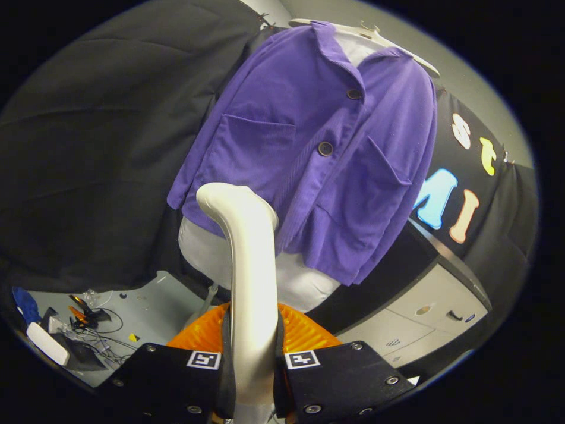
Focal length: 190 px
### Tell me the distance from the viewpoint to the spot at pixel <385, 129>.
23.4 cm.

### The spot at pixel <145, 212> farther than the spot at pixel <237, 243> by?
57.6 cm.

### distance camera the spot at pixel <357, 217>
27.2 cm.

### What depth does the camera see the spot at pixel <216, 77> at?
63.8 cm.

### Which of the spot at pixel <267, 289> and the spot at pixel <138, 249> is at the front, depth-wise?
The spot at pixel <267, 289>.

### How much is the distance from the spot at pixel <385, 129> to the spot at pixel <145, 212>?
89.9 cm.

